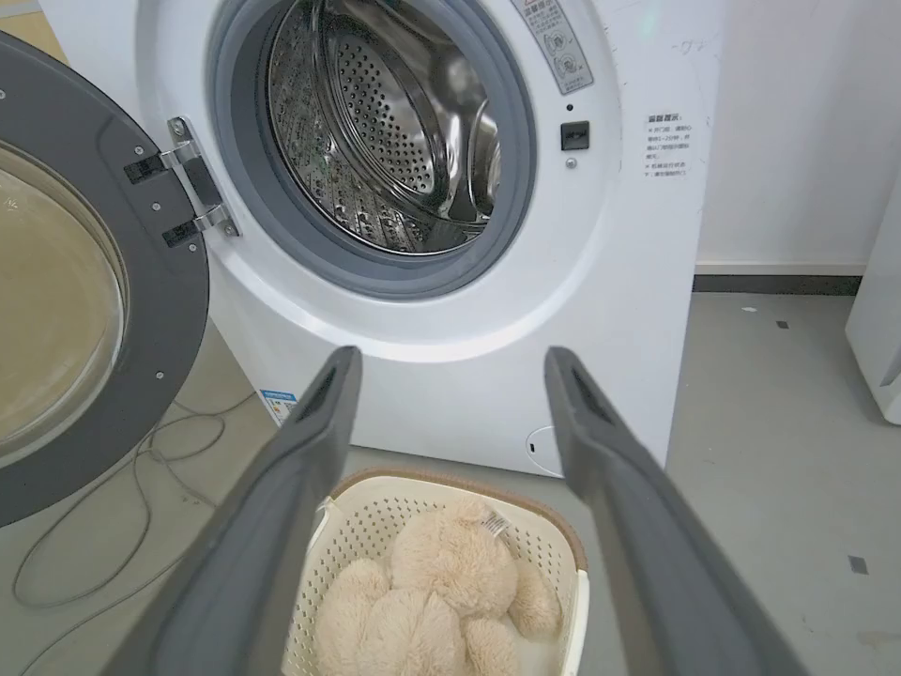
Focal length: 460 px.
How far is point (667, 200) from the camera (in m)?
0.363
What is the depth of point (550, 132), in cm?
38.0
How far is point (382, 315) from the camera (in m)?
0.574
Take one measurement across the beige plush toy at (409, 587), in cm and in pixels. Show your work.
Physical size ≈ 24.6 cm
Endpoints: (329, 587), (550, 587)
Size in pixels = 550 - 329 = 221 px
